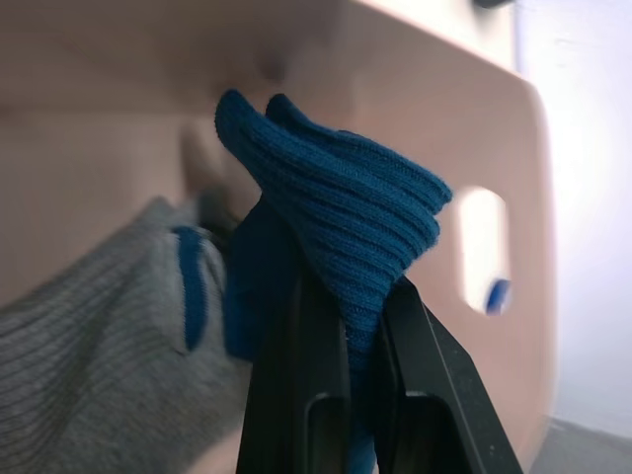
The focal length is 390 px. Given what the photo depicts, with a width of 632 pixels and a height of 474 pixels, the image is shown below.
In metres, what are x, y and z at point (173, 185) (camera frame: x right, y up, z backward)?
(-0.056, 0.020, -0.153)

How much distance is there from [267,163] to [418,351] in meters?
0.04

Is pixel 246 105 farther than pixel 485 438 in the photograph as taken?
Yes

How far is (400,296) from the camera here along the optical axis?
0.07 m

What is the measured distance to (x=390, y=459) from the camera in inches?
2.41

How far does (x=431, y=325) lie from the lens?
0.07 m

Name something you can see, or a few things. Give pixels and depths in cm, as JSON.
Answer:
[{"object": "folded royal blue socks", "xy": [326, 197], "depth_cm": 7.1}]

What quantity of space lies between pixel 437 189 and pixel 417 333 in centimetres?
2.9

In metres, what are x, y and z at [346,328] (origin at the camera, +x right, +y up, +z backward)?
(0.005, -0.016, -0.065)

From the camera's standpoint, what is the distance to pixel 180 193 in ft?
0.51

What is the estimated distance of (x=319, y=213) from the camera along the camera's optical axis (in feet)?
0.23

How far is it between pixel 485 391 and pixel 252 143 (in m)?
0.06

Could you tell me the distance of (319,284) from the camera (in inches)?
2.68

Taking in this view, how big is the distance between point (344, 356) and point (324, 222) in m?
0.02

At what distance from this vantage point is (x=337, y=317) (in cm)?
6.2

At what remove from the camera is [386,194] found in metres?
0.07
